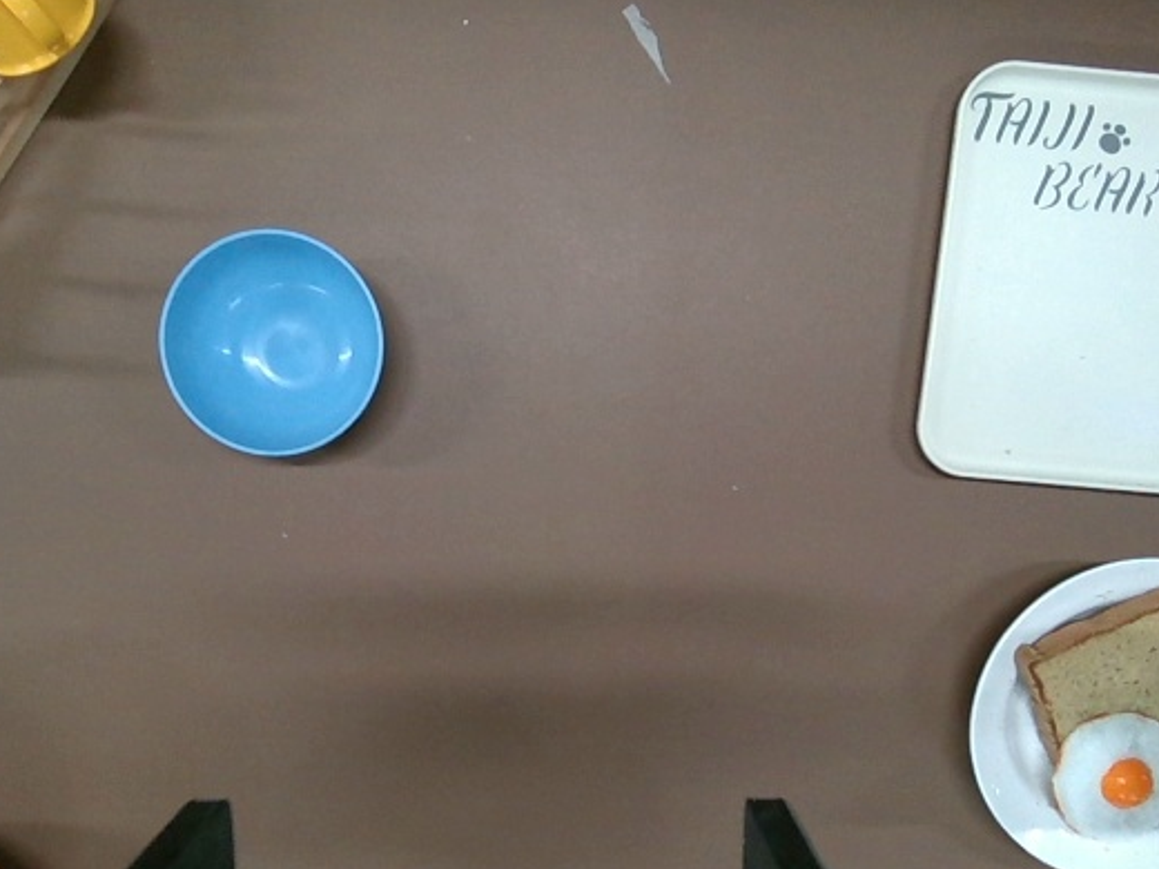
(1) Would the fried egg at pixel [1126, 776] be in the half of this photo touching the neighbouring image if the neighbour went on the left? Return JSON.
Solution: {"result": "no"}
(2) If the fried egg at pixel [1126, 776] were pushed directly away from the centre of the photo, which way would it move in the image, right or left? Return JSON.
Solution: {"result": "right"}
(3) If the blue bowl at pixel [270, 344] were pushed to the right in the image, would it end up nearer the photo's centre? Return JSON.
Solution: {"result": "yes"}
